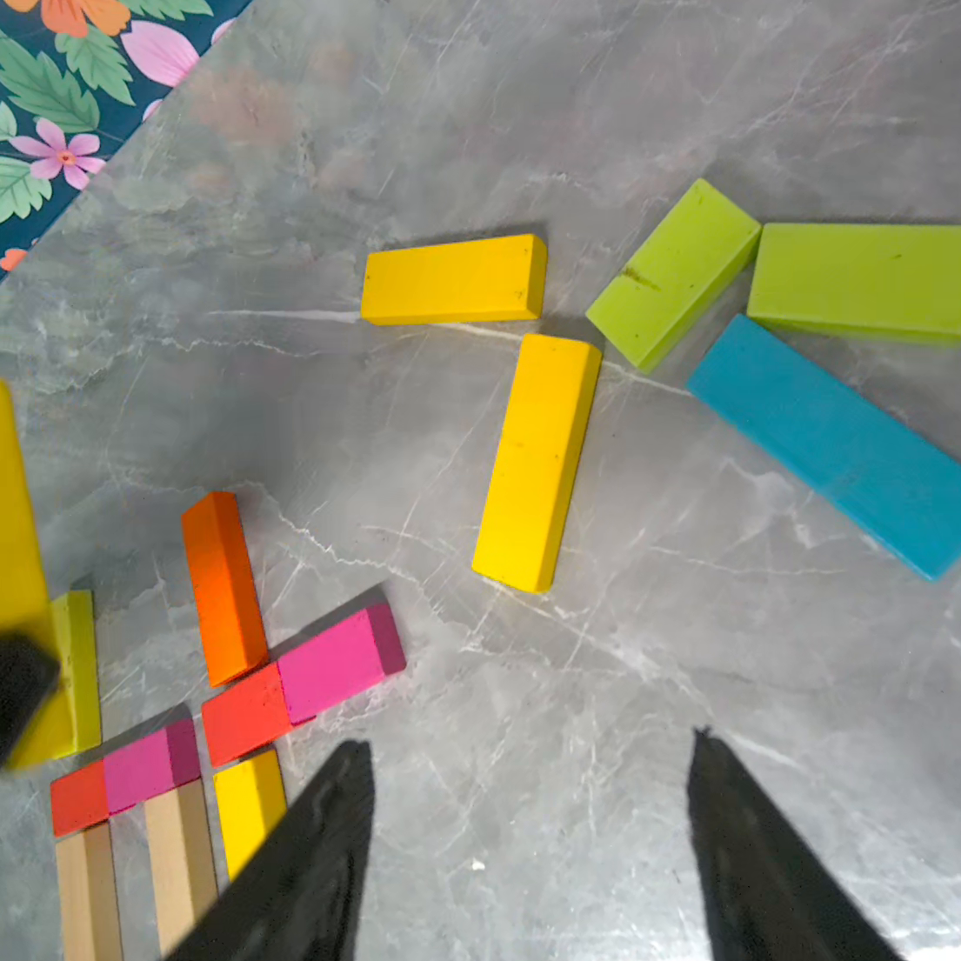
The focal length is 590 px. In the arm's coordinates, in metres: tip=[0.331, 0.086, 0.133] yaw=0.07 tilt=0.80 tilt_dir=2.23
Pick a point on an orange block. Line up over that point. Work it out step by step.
Orange block: at (221, 587)
Spot straight below the gripper: (690, 660)
Error right in the image ≈ -0.232 m
Error up in the image ≈ 0.015 m
Image right, in the arm's axes = (cos(yaw), sin(yaw)) = (cos(0.07), sin(0.07)) = (0.998, 0.070)
Image up, in the arm's axes = (-sin(yaw), cos(yaw)) = (-0.070, 0.998)
Move = error right × image right + error up × image up = -0.232 × (0.998, 0.070) + 0.015 × (-0.070, 0.998) = (-0.233, -0.001) m
Goal = tip + move = (0.331, 0.086) + (-0.233, -0.001) = (0.098, 0.085) m
Distance to move = √((-0.233)² + (-0.001)²) = 0.233 m
Lined up before moving (within 0.02 m)? 0.233 ≥ 0.02, so no
